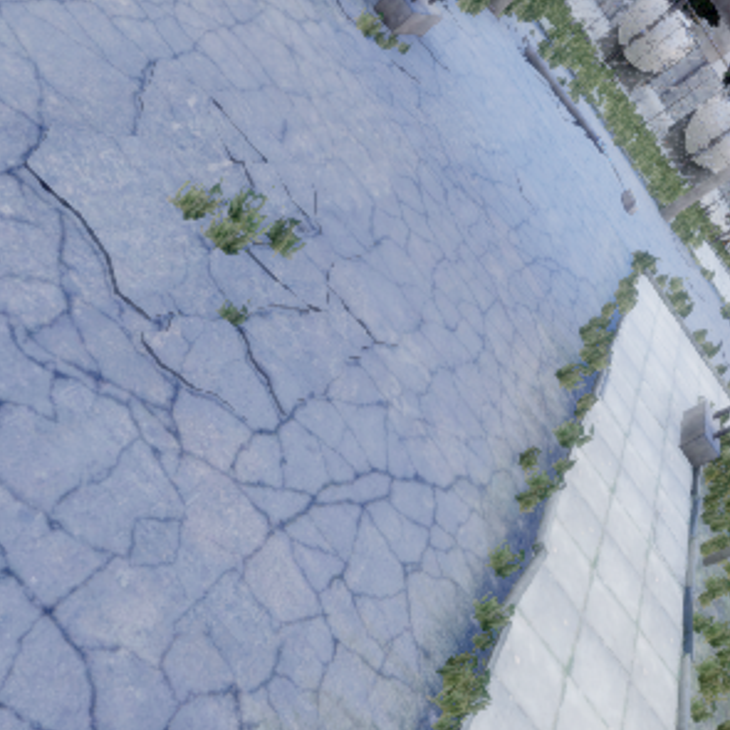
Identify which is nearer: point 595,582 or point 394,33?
point 595,582

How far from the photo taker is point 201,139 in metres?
8.39

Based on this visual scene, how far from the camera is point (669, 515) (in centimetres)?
1292

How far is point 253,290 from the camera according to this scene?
769cm

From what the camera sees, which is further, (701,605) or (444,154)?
(444,154)

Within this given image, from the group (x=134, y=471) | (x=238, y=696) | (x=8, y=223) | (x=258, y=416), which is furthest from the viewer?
(x=258, y=416)

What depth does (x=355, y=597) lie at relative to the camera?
21.6 ft

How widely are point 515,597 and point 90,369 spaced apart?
4712 millimetres

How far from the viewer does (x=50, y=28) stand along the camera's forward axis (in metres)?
7.62

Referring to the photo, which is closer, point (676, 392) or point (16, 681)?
point (16, 681)

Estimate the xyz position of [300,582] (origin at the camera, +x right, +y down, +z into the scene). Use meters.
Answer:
(-0.46, 1.70, 6.25)

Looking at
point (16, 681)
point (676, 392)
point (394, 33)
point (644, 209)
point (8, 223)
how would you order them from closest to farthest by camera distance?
point (16, 681) < point (8, 223) < point (394, 33) < point (676, 392) < point (644, 209)

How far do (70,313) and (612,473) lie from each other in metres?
8.70

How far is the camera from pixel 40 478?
5202 millimetres

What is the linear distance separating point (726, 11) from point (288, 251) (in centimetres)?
915

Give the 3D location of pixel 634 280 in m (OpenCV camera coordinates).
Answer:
(6.67, -2.06, 18.69)

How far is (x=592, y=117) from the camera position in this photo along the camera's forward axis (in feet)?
89.4

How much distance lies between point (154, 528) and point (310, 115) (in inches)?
265

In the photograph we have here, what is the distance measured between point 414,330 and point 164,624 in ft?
17.2

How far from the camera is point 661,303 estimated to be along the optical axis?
68.1 ft

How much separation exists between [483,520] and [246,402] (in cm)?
320

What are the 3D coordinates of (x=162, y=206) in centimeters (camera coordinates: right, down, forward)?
(-174, -141, 740)

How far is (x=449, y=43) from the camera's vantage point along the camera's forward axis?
58.1 feet
